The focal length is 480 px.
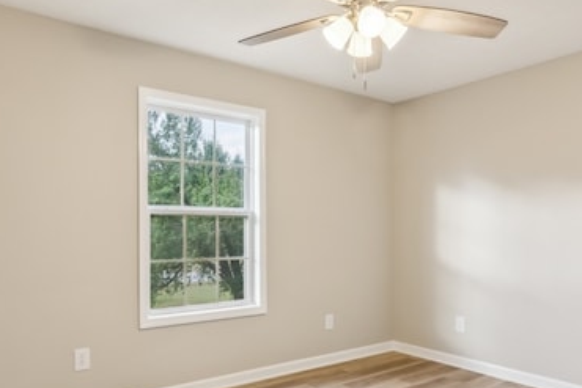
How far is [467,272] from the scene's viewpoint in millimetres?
3920

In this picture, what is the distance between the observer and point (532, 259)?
350cm

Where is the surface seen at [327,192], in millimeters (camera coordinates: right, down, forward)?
(318, -2, 4137)

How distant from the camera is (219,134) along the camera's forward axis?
3.65 meters

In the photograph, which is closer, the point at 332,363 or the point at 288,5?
the point at 288,5

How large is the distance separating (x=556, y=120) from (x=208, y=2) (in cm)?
251

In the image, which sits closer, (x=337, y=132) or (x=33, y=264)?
(x=33, y=264)

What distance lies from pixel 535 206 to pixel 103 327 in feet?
10.3

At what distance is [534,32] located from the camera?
3.05 metres

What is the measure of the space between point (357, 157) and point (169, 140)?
175cm

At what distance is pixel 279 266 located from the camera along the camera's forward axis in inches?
149

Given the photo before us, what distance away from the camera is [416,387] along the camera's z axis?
11.1 ft

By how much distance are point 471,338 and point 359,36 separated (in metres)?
2.78

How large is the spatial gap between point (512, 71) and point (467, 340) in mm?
2156

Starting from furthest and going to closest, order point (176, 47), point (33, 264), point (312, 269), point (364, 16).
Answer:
point (312, 269) > point (176, 47) > point (33, 264) > point (364, 16)

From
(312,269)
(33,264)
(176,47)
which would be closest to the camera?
(33,264)

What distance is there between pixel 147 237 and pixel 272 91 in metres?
1.53

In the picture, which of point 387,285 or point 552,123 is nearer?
point 552,123

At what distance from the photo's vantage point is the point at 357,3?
2182 millimetres

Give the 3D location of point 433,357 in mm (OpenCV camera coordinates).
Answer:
(1261, 1454, 4104)

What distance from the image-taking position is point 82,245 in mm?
2903

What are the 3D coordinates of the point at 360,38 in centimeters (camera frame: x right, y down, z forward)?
(31, -67, 216)

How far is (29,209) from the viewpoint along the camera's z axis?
274 centimetres
